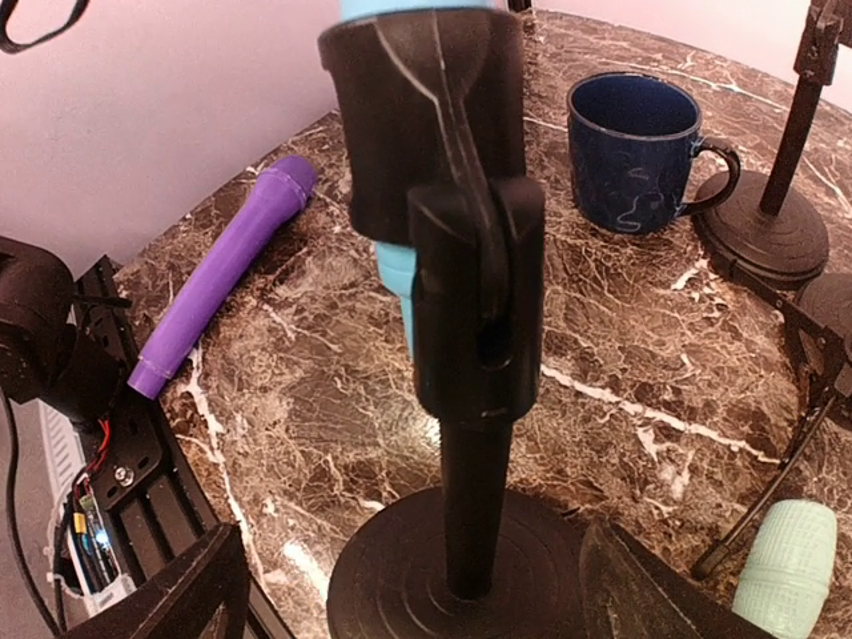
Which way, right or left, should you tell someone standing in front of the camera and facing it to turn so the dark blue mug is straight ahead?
Left
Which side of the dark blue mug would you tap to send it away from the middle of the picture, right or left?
Left
